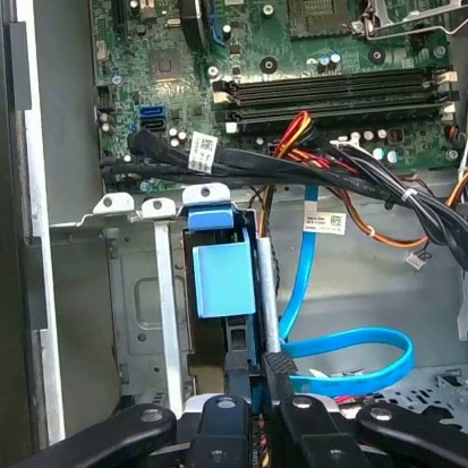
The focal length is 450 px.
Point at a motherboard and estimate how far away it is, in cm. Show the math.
Pixel: (226, 28)
Edge pixels: (94, 46), (447, 46)
Size in pixels = 447 − 94 = 353 px
Physical size ≈ 24.2 cm
Depth = focal length × physical size / size in pixels = 450 × 24.2 / 353 = 30.8 cm
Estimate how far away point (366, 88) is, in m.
0.301
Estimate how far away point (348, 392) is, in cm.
16.2
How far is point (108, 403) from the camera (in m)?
0.276
